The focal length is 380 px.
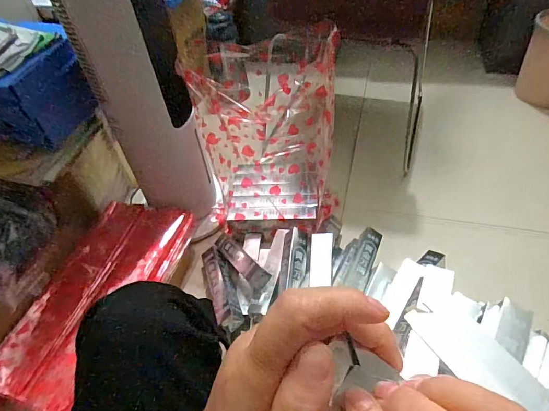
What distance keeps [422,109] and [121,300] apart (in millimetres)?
1325

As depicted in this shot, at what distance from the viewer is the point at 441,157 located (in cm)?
124.6

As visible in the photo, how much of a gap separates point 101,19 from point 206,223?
542 mm

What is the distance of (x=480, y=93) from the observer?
4.804ft

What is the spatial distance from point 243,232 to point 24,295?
1.625ft

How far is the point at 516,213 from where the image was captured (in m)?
1.034

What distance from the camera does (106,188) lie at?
105.4 cm

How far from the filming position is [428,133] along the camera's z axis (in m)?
1.315

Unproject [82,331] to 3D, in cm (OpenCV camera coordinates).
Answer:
(-20.3, 13.5, 40.6)

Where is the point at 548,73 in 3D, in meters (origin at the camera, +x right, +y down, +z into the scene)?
(0.985, -0.476, 1.318)

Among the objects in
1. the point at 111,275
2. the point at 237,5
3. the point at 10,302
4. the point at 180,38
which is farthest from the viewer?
the point at 237,5

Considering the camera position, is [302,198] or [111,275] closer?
[111,275]

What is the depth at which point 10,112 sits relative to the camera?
2.399ft

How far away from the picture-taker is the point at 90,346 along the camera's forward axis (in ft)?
1.311

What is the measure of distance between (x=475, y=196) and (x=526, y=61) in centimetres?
63.3

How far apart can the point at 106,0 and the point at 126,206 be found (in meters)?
0.507

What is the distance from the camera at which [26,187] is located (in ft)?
2.533

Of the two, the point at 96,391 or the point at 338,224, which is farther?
the point at 338,224

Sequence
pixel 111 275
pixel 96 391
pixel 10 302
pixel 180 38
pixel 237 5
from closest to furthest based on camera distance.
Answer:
1. pixel 96 391
2. pixel 10 302
3. pixel 111 275
4. pixel 180 38
5. pixel 237 5

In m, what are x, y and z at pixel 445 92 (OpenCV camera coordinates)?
(0.692, -0.458, 1.491)

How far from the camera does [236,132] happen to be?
3.299ft

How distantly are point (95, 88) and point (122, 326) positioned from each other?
59.5 cm

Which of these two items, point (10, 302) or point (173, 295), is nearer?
point (173, 295)
